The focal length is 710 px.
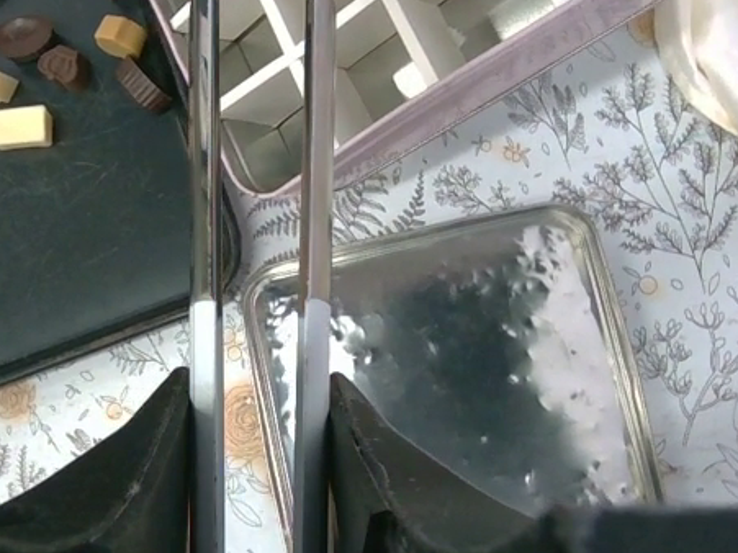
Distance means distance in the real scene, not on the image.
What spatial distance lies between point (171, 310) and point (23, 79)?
172mm

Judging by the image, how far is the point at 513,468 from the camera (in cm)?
37.1

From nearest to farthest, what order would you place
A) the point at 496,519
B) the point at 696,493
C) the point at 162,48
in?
the point at 496,519 < the point at 696,493 < the point at 162,48

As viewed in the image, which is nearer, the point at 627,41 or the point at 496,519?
the point at 496,519

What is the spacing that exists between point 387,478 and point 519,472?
302 millimetres

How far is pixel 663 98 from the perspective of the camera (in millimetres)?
394

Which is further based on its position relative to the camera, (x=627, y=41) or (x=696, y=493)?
(x=627, y=41)

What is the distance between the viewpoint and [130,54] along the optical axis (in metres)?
0.390

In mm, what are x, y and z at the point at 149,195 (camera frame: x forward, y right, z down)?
(393, -126, -47)

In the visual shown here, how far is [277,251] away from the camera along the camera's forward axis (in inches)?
15.28

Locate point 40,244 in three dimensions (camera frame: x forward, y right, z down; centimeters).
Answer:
(39.2, -19.2, -1.9)

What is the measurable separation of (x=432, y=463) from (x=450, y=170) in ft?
1.012

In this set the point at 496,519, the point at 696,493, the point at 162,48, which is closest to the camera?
the point at 496,519

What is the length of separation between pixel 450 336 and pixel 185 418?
277 millimetres

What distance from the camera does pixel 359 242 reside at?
0.386 m

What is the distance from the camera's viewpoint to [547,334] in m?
0.378

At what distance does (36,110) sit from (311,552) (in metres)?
0.356

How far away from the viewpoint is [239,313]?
38.4cm

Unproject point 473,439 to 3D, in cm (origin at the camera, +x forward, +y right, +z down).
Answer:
(37.3, 5.2, 8.4)

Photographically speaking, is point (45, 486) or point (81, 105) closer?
point (45, 486)

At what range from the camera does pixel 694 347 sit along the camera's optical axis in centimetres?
37.8

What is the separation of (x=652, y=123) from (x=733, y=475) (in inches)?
7.11

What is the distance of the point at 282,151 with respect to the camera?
33.5cm
